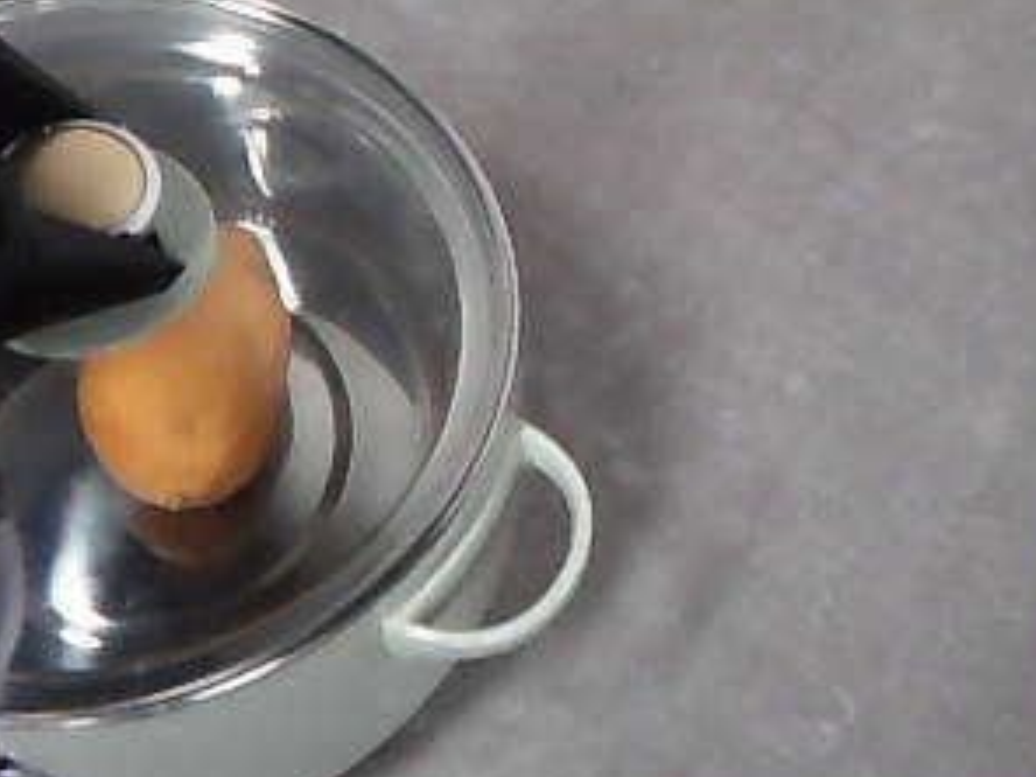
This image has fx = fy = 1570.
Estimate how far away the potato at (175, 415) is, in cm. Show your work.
Actual size ≈ 7.3 cm
Edge pixels: (110, 478), (285, 311)
Apparent size = √((285 − 110)² + (478 − 311)²) = 242 px
Distance = focal length × actual size / apparent size = 1570 × 7.3 / 242 = 47.4 cm
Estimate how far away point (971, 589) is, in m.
0.561
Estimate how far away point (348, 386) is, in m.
0.526
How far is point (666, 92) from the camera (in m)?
0.679
